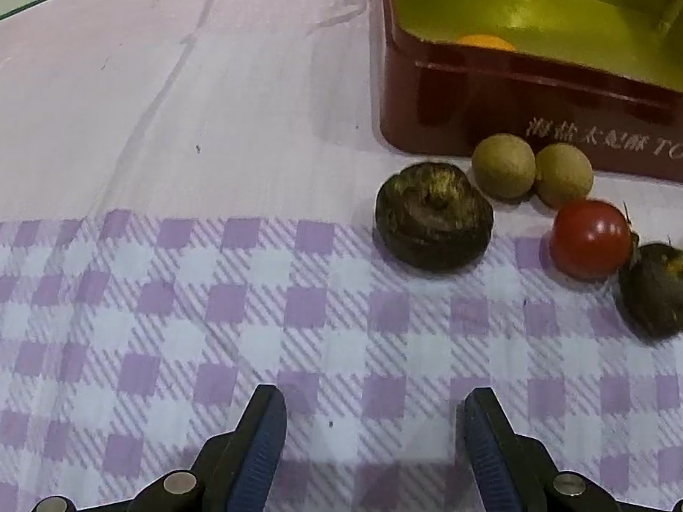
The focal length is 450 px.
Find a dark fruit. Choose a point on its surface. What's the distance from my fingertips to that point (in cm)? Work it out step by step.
Where the fingertips would meet: pixel (368, 399), depth ≈ 13.1 cm
Dark fruit: pixel (433, 215), depth ≈ 13.4 cm
Forward = object depth − fingertip depth = 13.4 − 13.1 = 0.3 cm
Right of the fingertips ≈ 2.0 cm
Down from the fingertips ≈ -5.5 cm
Straight-line distance = √(forward² + right² + down²) = √(0.3² + 2.0² + (-5.5)²) = 5.9 cm
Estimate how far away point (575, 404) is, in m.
0.130
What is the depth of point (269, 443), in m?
0.104
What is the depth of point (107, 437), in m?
0.120
